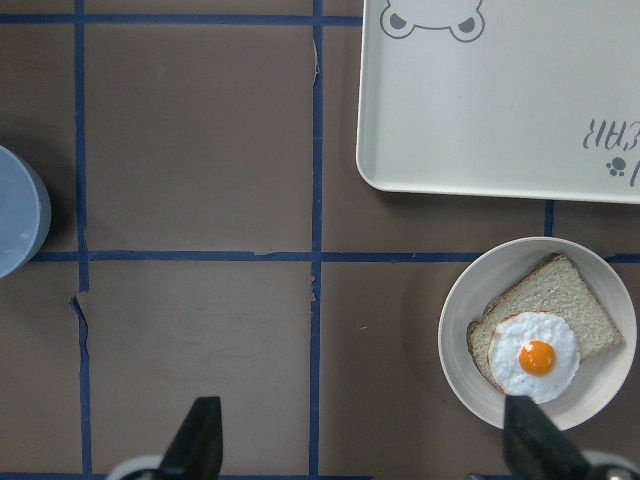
Where along the depth axis is the surface at x=435, y=356, counting from the camera?
(A) 4.3 inches
(B) 19.1 inches
(C) 9.1 inches
(D) 40.1 inches
=> B
which of the surface at x=426, y=352 and the surface at x=195, y=426 does the camera see from farther away
(A) the surface at x=195, y=426
(B) the surface at x=426, y=352
=> B
How far away from the viewer does the surface at x=389, y=215 sit?
(A) 10.9 inches
(B) 32.2 inches
(C) 18.7 inches
(D) 55.3 inches
=> C
Please tell me the depth of the surface at x=437, y=135 as seen from the camera.
(A) 18.5 inches
(B) 31.5 inches
=> A
From this vantage point, how far off is the surface at x=84, y=383?
(A) 11.1 inches
(B) 19.0 inches
=> B
distance camera the surface at x=41, y=194
(A) 31.3 inches
(B) 17.3 inches
=> B
